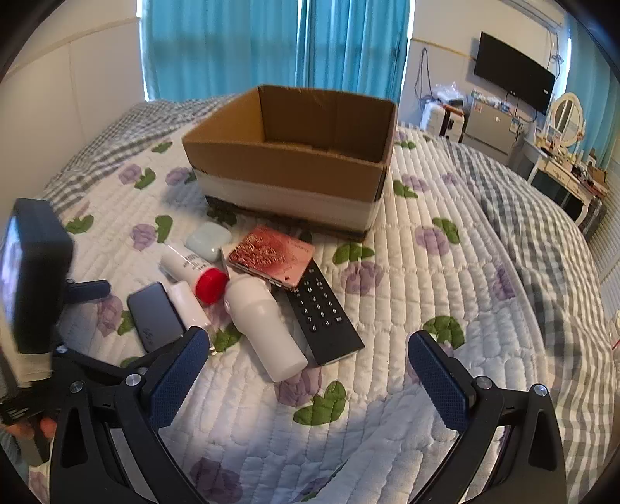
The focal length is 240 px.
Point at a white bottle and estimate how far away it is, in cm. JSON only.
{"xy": [267, 330], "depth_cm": 18.1}
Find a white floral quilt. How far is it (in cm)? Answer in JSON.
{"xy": [387, 310], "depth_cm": 21.0}
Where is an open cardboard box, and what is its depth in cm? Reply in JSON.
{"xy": [291, 154], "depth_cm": 18.7}
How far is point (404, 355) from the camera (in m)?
0.182
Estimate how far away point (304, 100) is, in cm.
30.3
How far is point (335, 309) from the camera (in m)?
0.206
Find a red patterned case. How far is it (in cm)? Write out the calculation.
Position in the image: (271, 255)
Edges: (239, 242), (305, 269)
Span in pixels = sqrt((305 - 239)^2 + (269 - 242)^2) = 71 px
True span ≈ 7.1 cm
Depth = focal length * true span / span in pixels = 240 * 7.1 / 71 = 24.0 cm
